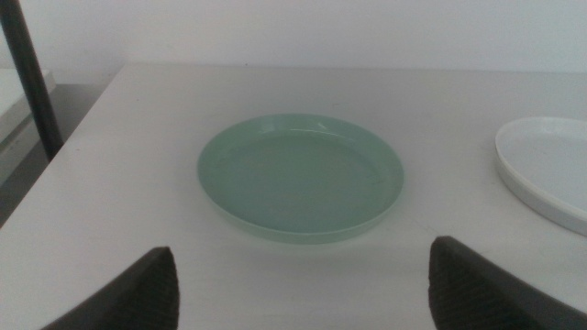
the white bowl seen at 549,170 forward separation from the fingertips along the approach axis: 10.6 in
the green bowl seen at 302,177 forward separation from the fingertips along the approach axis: 9.8 in
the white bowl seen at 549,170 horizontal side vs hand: Right
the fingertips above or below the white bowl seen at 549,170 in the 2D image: Below
